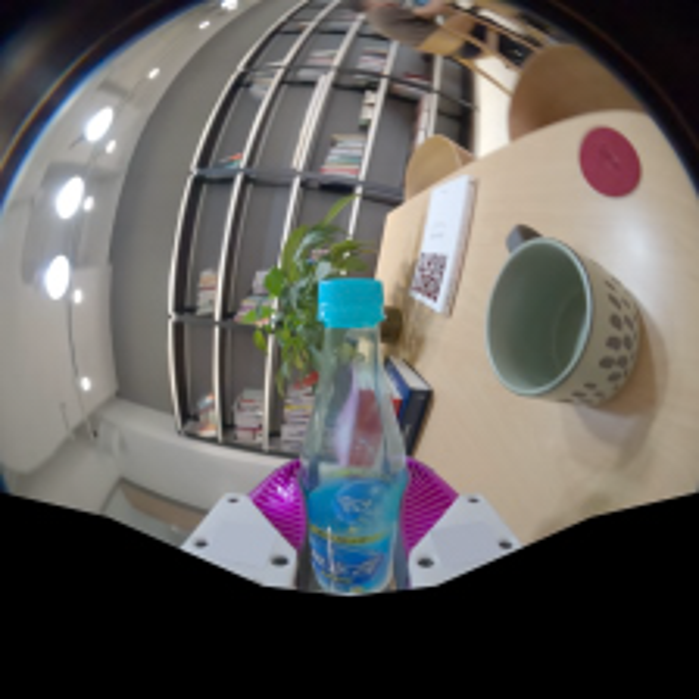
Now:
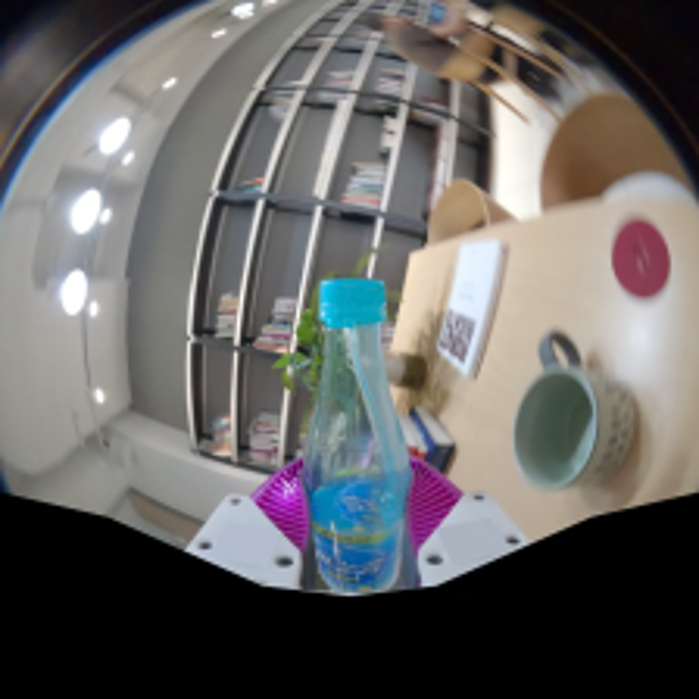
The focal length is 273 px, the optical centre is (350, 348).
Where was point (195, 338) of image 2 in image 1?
[176, 316]
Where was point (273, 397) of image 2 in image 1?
[255, 372]
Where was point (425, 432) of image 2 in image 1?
[400, 379]
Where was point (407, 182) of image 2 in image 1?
[387, 153]
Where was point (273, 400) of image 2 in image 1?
[255, 375]
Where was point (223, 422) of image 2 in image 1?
[207, 401]
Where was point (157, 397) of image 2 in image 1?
[142, 381]
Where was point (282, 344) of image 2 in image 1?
[263, 317]
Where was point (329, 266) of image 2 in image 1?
[307, 235]
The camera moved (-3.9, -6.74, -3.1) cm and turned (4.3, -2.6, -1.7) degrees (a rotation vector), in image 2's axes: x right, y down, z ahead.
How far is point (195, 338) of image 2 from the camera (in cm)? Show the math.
Match in image 1: (176, 316)
Lens distortion: too large to triangulate
Depth by eye ≈ 180.4 cm
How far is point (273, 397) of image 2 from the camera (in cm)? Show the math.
Match in image 1: (255, 372)
Lens distortion: small
With the camera's turn undone = (255, 372) rotated by (-4.3, 2.6, 1.7) degrees = (267, 390)
Disparity in y = 390 - 397 = -7 px, too small to triangulate
Depth by eye ≈ 223.7 cm
